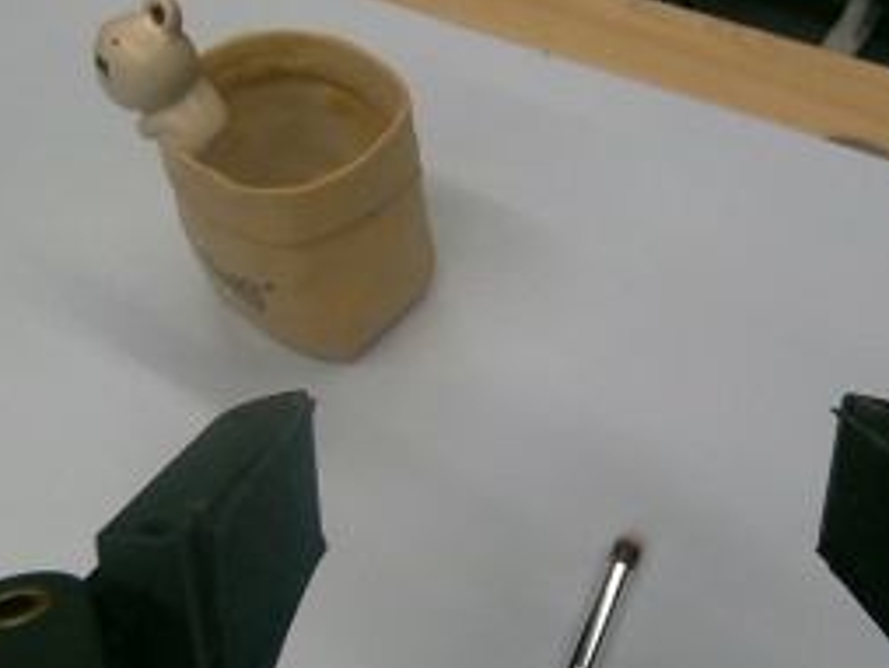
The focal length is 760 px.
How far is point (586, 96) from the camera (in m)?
0.338
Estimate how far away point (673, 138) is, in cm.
32.1
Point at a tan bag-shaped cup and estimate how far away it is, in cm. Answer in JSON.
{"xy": [299, 194], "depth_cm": 19.7}
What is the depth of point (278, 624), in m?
0.084
